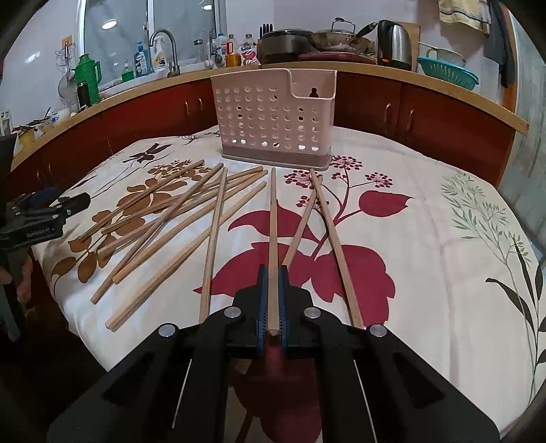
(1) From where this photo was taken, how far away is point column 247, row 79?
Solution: From the lens, point column 247, row 79 is about 0.239 m away.
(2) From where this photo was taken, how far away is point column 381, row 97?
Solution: From the lens, point column 381, row 97 is about 0.518 m away.
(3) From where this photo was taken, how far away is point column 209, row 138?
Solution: From the lens, point column 209, row 138 is about 0.450 m away.
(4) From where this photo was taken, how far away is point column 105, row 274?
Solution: From the lens, point column 105, row 274 is about 0.164 m away.
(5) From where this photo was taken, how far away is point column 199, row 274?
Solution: From the lens, point column 199, row 274 is about 0.167 m away.
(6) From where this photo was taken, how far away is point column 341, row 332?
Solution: From the lens, point column 341, row 332 is about 0.061 m away.
